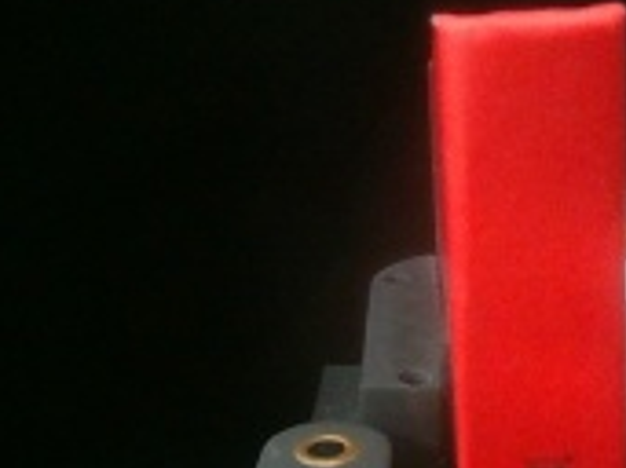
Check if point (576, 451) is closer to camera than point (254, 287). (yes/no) Yes.
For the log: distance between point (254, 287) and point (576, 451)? 112.3 cm.
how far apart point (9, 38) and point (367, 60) 49.2 cm.
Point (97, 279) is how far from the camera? 108.6 cm.
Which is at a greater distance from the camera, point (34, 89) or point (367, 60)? Point (367, 60).
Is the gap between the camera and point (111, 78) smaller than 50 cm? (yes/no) No.
